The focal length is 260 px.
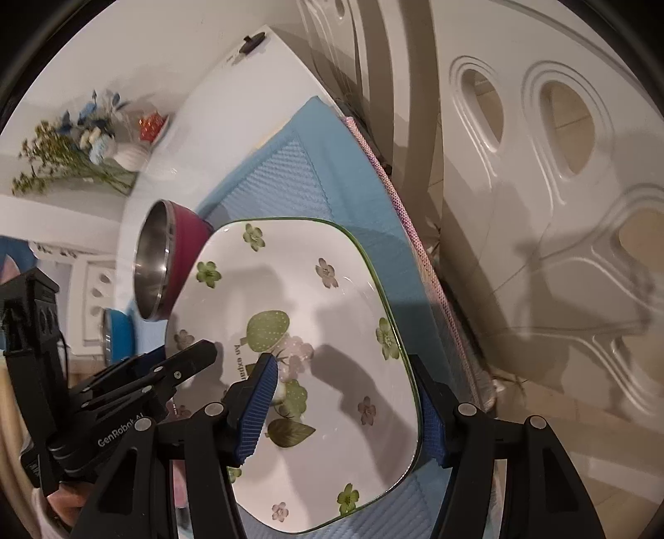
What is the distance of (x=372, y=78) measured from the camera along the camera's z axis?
0.234m

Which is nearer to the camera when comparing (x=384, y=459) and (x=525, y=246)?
(x=384, y=459)

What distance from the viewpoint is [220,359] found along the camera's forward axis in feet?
0.546

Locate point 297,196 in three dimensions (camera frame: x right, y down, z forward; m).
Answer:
(-0.027, -0.071, 0.183)

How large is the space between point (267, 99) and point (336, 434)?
0.352m

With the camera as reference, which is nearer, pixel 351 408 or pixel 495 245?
pixel 351 408

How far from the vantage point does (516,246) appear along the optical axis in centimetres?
13.0

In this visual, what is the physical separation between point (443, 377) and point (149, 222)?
10.73 inches

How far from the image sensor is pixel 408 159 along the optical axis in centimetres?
21.4

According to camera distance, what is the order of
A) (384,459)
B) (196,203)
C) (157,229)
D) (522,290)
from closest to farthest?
(384,459) → (522,290) → (157,229) → (196,203)

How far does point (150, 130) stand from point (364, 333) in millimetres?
773

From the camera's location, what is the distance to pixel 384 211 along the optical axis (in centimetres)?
14.4

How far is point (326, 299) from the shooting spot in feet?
0.439

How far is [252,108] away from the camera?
0.261 meters

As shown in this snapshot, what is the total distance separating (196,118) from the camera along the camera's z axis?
38.2 centimetres

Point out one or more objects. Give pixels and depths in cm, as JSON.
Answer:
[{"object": "flowered plate", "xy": [311, 299], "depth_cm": 14.1}, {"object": "blue mat", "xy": [291, 174], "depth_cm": 19.0}, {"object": "worktop", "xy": [233, 83], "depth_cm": 32.9}, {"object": "bowl", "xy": [166, 257], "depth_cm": 16.3}]

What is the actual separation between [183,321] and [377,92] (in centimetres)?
33.9

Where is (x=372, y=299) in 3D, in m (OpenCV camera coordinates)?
(0.017, 0.004, 0.109)
